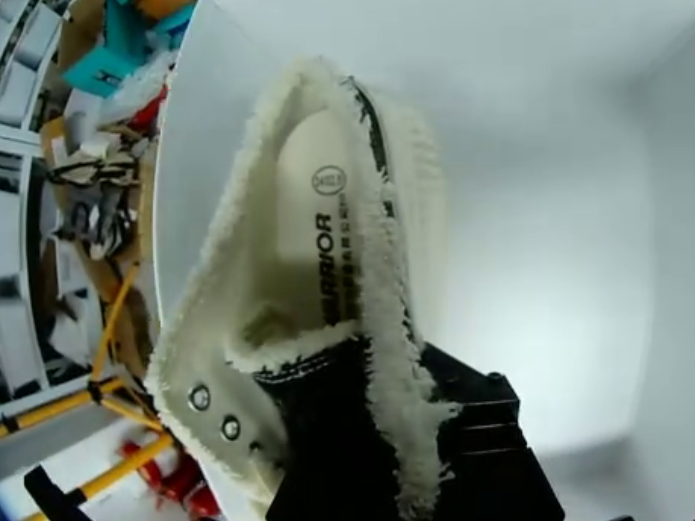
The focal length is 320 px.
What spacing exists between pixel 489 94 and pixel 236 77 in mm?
177

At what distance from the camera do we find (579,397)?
7.49 inches

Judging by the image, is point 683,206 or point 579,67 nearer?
point 683,206

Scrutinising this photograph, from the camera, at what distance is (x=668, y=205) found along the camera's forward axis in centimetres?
15.0

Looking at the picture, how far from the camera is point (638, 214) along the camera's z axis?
16.7 cm

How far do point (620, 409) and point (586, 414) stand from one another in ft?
0.118

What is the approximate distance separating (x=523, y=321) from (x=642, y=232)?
4.84 inches

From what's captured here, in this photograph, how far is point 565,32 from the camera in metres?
0.129

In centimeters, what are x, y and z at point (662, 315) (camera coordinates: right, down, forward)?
(25.0, 5.5, 16.3)

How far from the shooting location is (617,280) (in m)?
0.177

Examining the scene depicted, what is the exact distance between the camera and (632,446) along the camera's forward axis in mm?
172

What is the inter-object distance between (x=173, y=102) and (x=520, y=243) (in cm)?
22.5

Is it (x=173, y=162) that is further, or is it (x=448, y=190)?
(x=448, y=190)

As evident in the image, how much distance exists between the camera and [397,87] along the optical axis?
21.7 cm

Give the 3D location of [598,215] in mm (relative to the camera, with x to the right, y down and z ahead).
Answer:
(181, -30, 179)

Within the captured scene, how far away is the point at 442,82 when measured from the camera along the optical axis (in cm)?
20.7

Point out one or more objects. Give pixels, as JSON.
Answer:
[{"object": "insole", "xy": [327, 270]}]
